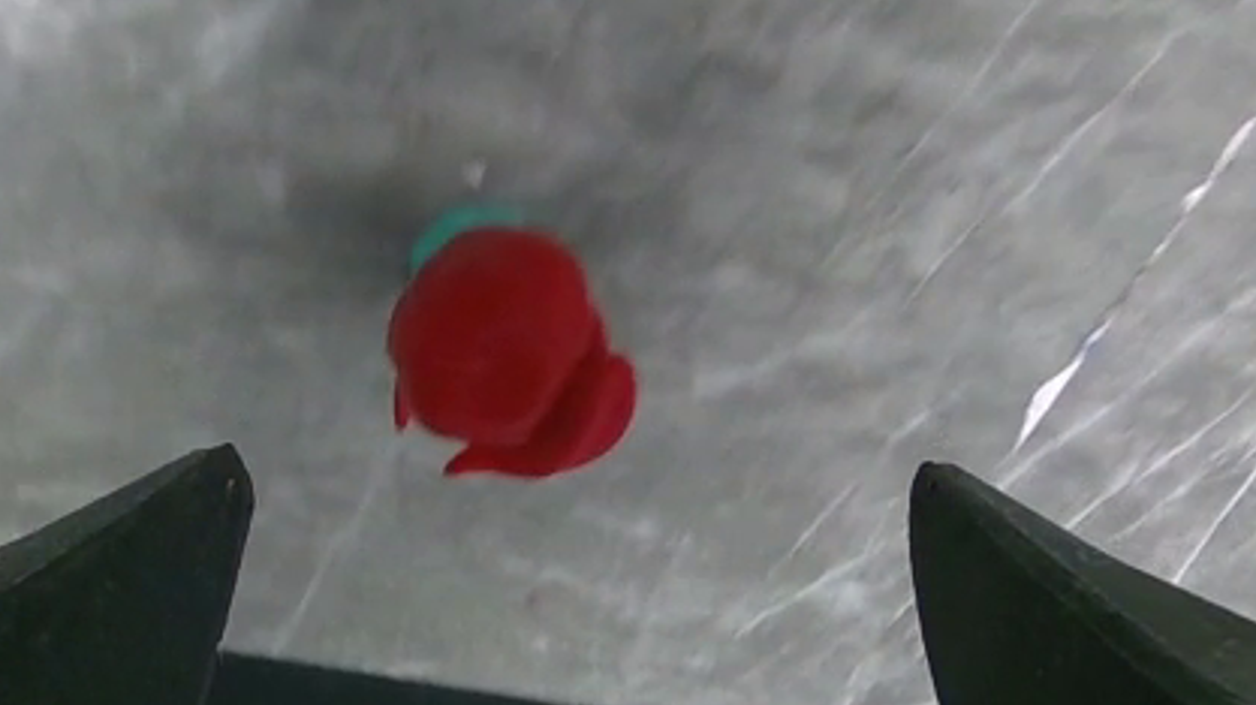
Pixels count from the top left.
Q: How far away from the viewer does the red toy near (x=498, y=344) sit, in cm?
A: 17.3
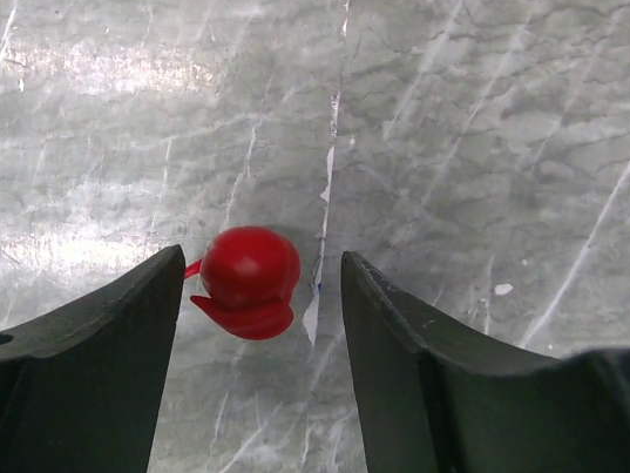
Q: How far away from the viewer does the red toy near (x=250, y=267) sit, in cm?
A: 14.8
